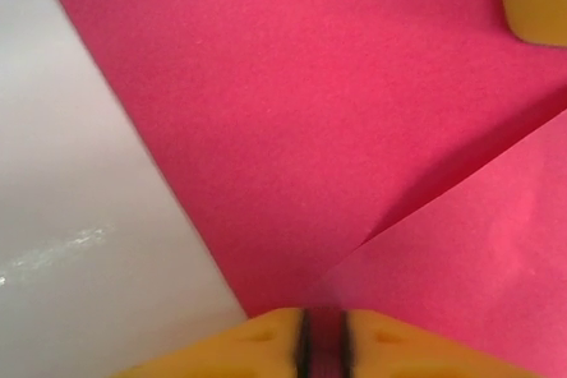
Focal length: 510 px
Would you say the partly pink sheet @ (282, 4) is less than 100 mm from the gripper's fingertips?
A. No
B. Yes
B. Yes
